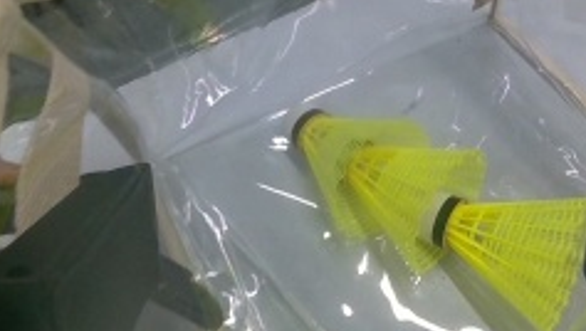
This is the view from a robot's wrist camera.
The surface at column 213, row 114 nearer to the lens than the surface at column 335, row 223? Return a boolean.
false
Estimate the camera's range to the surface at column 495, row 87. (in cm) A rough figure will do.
approx. 32 centimeters
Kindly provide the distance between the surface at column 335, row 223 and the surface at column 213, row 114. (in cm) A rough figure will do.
approx. 11 centimeters
